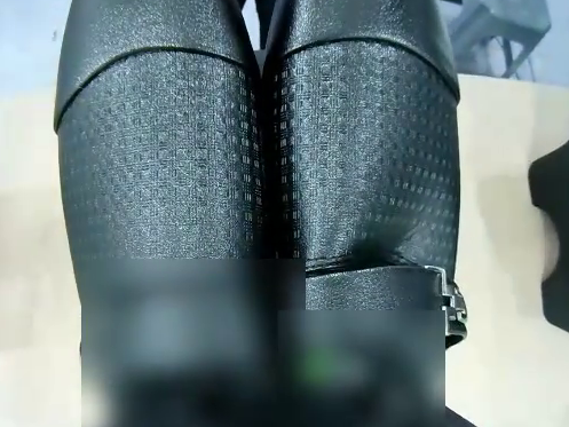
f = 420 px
[request] How far off is the surface at (467, 270) from whoever took this picture, in cm? Tell me briefly.
[reply] Around 36.3 cm.
[request] How far off is the surface at (562, 417) from whoever took this picture, in cm? Tell me briefly.
[reply] Around 34.8 cm.
[request] How far off is the surface at (219, 57) from whoever took this picture, in cm? Tell me briefly.
[reply] Around 11.0 cm.
[request] How far off is the surface at (342, 267) from whoever took this picture, in cm? Tell me briefly.
[reply] Around 10.6 cm.
[request] How far off is the surface at (568, 68) from whoever took this picture, in cm? Tell me briefly.
[reply] Around 137.4 cm.
